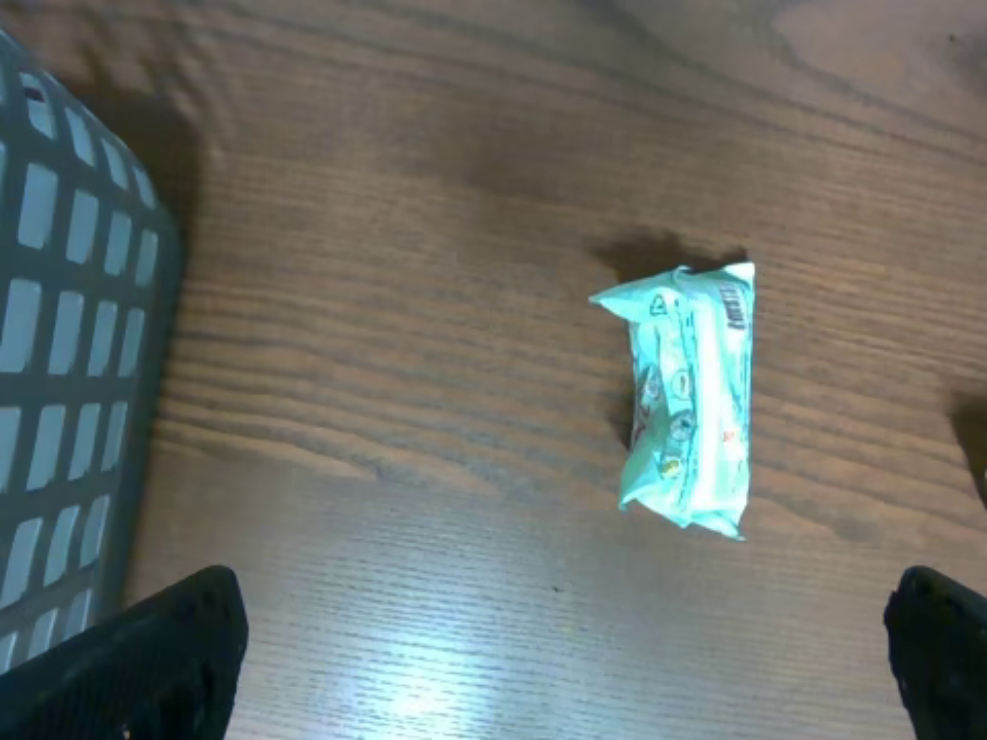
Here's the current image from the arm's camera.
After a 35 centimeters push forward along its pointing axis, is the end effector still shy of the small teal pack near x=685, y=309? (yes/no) no
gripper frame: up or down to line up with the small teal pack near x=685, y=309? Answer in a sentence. In the tool frame, the vertical direction toward the small teal pack near x=685, y=309 is down.
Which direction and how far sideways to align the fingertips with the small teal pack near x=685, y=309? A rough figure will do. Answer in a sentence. Compared with the fingertips, the small teal pack near x=685, y=309 sits off to the side by 0.05 meters to the right.
